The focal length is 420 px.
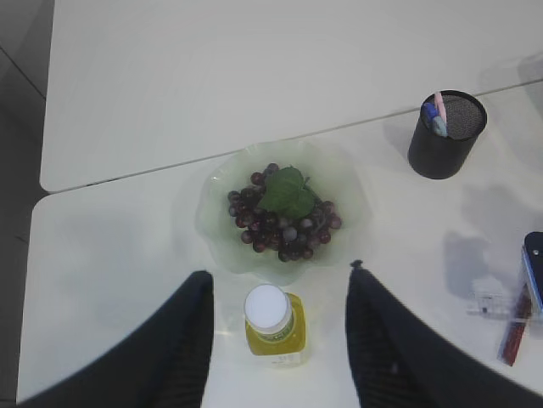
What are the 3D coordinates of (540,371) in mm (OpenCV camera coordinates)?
(315, 211, 490)

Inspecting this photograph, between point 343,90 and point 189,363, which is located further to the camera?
point 343,90

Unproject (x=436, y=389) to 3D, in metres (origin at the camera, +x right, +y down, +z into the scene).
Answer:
(0.026, 0.031, 0.065)

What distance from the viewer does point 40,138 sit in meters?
1.43

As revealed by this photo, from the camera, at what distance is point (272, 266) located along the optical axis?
0.57 metres

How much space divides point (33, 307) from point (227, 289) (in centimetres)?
28.1

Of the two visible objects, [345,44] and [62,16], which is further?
[62,16]

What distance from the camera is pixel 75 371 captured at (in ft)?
1.81

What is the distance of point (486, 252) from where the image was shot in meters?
0.57

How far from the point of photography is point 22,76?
1.22 meters

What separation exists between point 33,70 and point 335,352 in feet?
3.87

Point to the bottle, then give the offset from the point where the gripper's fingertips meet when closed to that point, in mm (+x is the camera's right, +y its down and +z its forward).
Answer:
(272, 328), offset (-1, 85, 235)

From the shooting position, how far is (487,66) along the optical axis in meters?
0.72

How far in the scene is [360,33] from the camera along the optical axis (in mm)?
795

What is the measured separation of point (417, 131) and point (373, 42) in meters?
0.27

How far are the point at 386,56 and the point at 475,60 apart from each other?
0.15 m

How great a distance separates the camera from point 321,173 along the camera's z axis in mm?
606

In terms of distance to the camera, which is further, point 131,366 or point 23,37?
point 23,37
